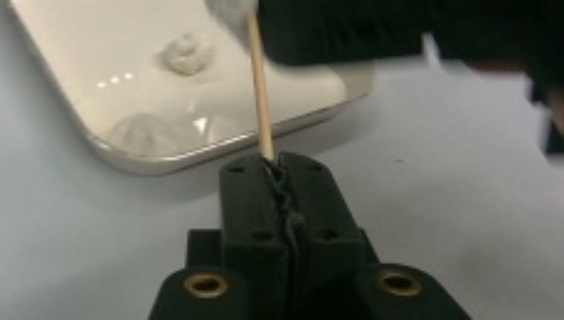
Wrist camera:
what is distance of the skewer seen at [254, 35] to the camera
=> Looks like 12.8 cm.
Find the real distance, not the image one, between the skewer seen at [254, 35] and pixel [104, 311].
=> ~10.3 cm
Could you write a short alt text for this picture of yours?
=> A black robotic gripper at a thin stick beside a white tray on a pale surface.
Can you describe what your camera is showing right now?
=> Black gripper jaws point toward a thin light-brown stick, with a shallow white tray holding some whitish lumps behind it on a pale surface and another dark object at the upper right.
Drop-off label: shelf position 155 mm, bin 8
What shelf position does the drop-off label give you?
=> 155 mm
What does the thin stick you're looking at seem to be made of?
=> It looks like it is made of pale wood.
